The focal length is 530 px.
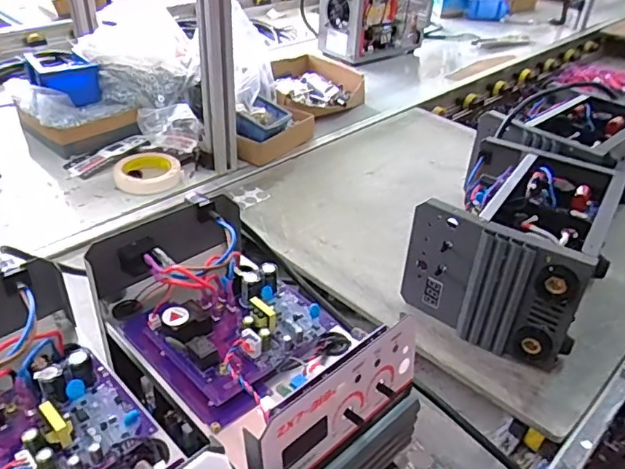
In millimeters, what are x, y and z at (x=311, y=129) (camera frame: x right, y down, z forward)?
(-3, -202, 1029)

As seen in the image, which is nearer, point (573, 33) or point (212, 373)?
point (212, 373)

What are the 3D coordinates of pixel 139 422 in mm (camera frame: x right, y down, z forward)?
(-118, 127, 359)

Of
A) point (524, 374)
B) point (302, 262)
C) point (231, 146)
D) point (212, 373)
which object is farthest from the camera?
point (231, 146)

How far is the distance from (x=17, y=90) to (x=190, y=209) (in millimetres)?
719

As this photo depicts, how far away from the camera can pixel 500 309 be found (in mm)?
581

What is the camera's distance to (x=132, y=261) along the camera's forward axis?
1.452ft

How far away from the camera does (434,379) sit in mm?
672

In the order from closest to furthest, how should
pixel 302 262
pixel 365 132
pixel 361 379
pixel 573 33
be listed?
pixel 361 379 → pixel 302 262 → pixel 365 132 → pixel 573 33

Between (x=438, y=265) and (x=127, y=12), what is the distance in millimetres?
914

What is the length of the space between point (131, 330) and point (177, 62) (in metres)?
0.720

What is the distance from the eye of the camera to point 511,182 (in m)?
0.648

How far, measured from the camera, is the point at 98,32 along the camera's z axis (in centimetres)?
104.9

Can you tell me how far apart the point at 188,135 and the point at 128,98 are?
5.77 inches

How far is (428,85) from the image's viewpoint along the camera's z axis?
1457 millimetres

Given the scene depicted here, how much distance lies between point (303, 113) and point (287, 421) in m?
0.790

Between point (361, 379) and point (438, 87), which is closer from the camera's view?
point (361, 379)

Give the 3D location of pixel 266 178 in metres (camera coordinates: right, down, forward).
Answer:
(-0.079, -0.096, 0.912)

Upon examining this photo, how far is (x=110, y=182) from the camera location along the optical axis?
858 millimetres

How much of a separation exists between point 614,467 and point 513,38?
133.2cm

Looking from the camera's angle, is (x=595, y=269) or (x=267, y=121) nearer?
(x=595, y=269)

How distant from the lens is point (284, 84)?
1230mm

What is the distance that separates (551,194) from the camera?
65.0 centimetres
